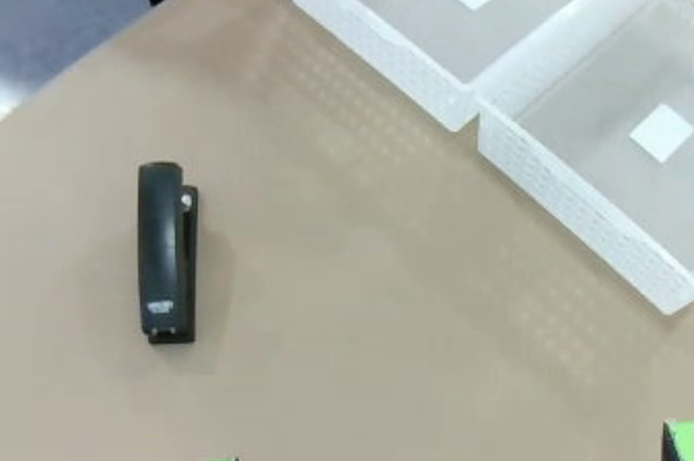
viewer distance to the stapler (m): 0.47
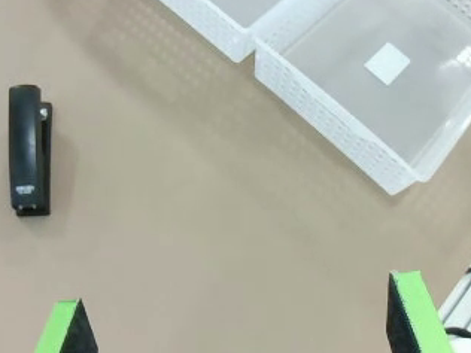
viewer distance to the stapler (m): 0.47
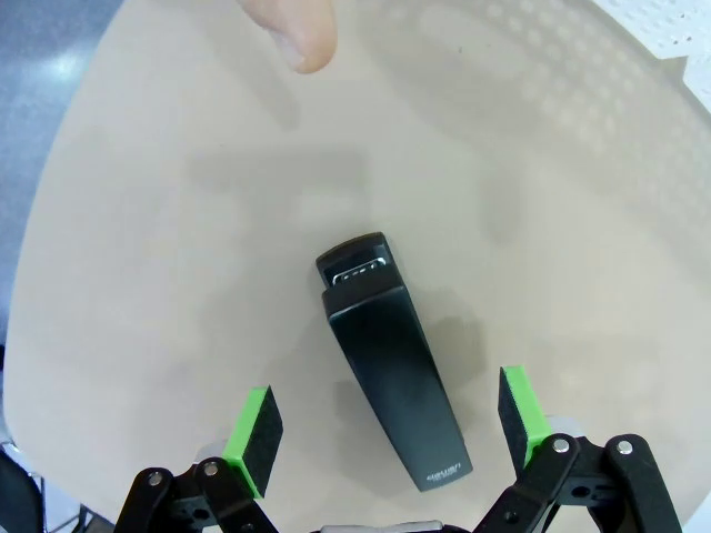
viewer distance to the stapler (m): 0.13
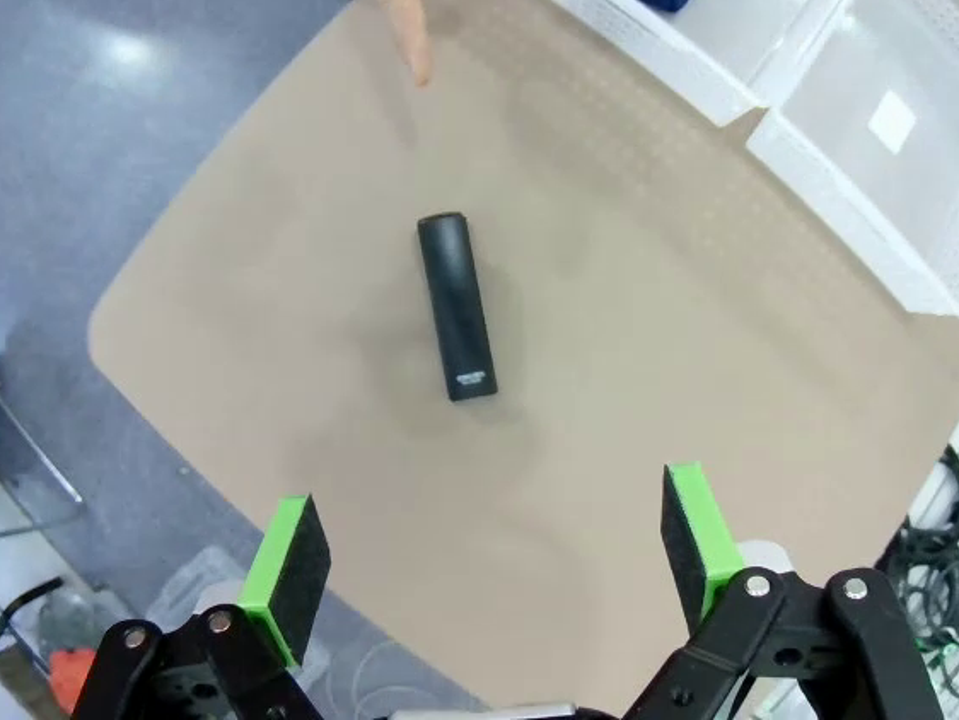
viewer distance to the black stapler (m): 0.36
